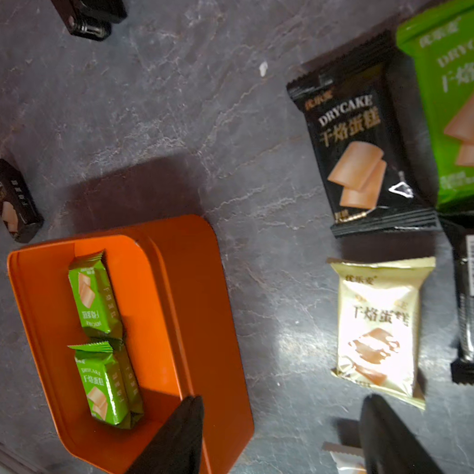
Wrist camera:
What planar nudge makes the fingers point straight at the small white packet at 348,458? Right by 0.044 meters and down by 0.115 meters
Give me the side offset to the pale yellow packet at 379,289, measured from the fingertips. Right by 0.053 meters
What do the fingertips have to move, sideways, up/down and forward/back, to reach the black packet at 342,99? Right by 0.031 meters, up by 0.078 meters and forward by 0.102 meters
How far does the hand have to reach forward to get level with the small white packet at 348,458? 0.055 meters
